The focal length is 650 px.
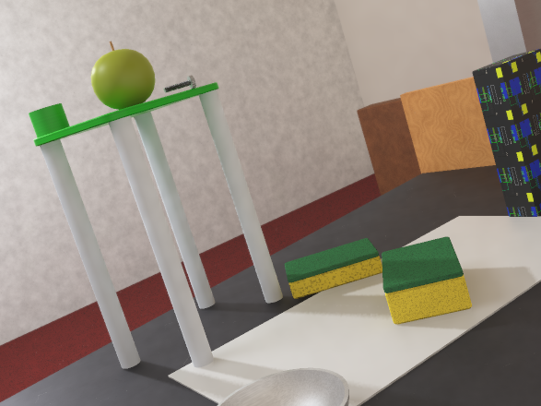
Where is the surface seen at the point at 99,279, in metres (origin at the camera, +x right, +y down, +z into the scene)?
(-0.183, 0.081, 0.689)

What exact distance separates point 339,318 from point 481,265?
0.162 metres

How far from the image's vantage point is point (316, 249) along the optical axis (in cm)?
94.6

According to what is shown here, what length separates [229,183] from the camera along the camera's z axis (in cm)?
75.1

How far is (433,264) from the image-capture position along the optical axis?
0.623 m

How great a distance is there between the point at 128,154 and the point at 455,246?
0.398 metres

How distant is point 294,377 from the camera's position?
0.510 m

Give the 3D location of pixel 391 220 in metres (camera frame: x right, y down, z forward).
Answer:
(0.180, 0.025, 0.979)

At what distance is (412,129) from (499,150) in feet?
1.451

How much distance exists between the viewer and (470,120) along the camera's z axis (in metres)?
1.136

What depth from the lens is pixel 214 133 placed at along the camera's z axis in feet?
2.425

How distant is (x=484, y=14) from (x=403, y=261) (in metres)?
1.315

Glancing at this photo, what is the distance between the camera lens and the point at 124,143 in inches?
23.97

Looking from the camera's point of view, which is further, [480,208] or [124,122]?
[480,208]

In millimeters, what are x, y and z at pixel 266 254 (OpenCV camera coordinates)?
(-4, 60, 767)

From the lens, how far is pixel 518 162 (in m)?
0.780

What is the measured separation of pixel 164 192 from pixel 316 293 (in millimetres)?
225

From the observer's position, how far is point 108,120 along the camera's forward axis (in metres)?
0.600

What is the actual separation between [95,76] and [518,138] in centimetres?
48.4

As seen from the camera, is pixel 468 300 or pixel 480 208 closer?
pixel 468 300
